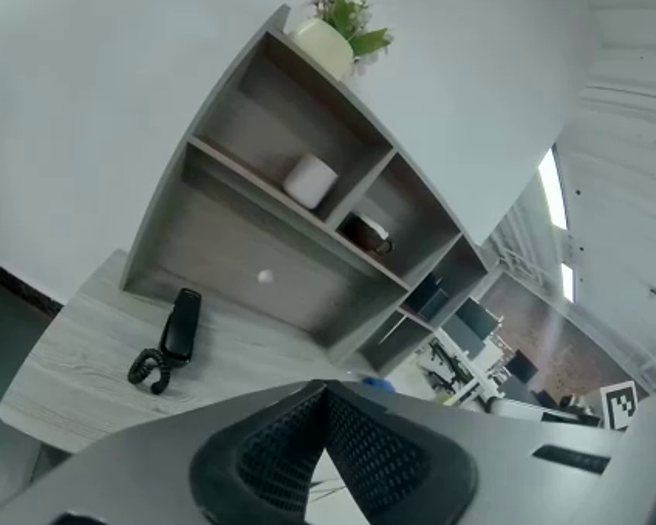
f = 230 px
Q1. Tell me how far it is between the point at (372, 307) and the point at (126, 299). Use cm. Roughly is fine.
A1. approx 63 cm

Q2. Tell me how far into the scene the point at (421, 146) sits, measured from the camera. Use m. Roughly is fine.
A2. Depth: 0.58 m.

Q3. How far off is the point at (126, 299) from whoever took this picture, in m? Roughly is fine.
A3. Depth: 0.38 m.

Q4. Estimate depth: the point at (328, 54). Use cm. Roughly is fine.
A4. The camera is 33 cm from the point at (328, 54).

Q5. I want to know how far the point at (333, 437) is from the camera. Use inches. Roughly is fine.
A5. 4 in, roughly.

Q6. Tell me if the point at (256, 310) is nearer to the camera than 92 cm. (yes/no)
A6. yes

